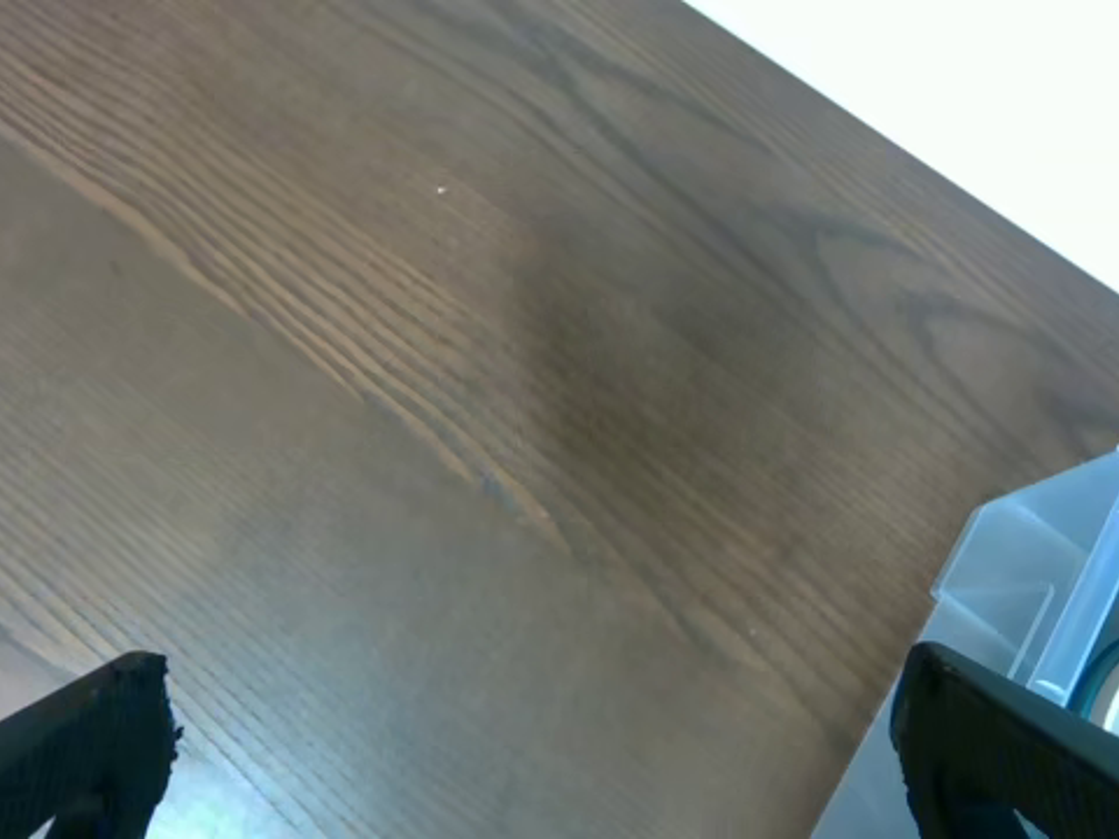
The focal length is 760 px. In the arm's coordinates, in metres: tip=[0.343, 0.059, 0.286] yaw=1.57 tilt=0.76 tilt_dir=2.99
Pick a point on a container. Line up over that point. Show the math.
Container: at (1110, 551)
Spot straight below the gripper: (424, 658)
Gap right in the image ≈ 0.256 m
Gap up in the image ≈ 0.043 m
Image right, in the arm's axes = (cos(yaw), sin(yaw)) = (cos(1.57), sin(1.57)) = (0.001, 1.000)
Image up, in the arm's axes = (-sin(yaw), cos(yaw)) = (-1.000, 0.001)
Move = gap right · image right + gap up · image up = 0.256 · (0.001, 1.000) + 0.043 · (-1.000, 0.001) = (-0.043, 0.256) m
Target = tip + move = (0.343, 0.059) + (-0.043, 0.256) = (0.300, 0.315) m
Length of the move = √((-0.043)² + 0.256²) = 0.260 m
Lined up before the move (within 0.02 m)? 0.260 ≥ 0.02, so no
